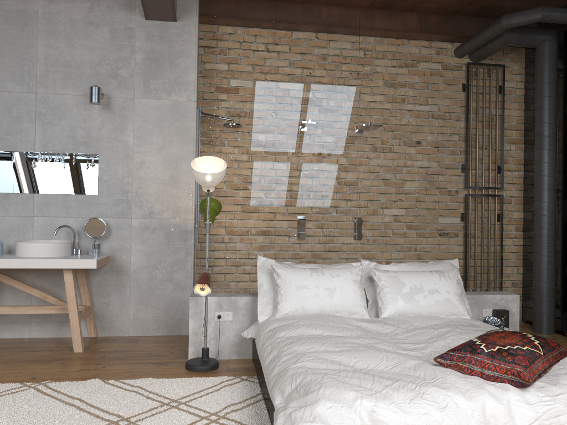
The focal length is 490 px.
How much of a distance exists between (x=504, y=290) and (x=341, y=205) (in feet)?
5.59

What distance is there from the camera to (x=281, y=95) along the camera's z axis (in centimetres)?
418

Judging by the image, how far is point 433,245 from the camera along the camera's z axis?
4.37 metres

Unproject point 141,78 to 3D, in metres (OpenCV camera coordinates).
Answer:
(-1.34, -1.26, 4.63)

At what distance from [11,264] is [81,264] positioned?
530 millimetres

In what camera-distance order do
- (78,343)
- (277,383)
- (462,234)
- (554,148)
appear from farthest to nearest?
1. (554,148)
2. (462,234)
3. (78,343)
4. (277,383)

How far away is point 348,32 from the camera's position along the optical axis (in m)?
4.28

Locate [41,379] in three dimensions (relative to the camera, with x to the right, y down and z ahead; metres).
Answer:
(-1.65, 1.14, 3.34)

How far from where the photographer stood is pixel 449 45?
441cm

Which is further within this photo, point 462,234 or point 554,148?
point 554,148

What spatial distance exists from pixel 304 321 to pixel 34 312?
96.3 inches

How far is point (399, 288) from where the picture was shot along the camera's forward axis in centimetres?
371

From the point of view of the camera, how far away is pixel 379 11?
4.32m

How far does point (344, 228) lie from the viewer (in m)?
4.25

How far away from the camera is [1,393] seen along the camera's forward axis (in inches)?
120

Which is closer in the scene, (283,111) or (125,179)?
(283,111)

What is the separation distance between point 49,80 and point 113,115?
646 mm

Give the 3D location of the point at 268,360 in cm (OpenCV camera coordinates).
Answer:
(-9, 88, 290)

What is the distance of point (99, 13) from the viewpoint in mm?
4577

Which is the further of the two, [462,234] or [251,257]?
[462,234]

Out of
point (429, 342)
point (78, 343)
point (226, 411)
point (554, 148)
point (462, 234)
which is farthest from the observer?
point (554, 148)

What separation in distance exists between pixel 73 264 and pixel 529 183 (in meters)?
4.81

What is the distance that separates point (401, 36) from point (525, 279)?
3142 mm
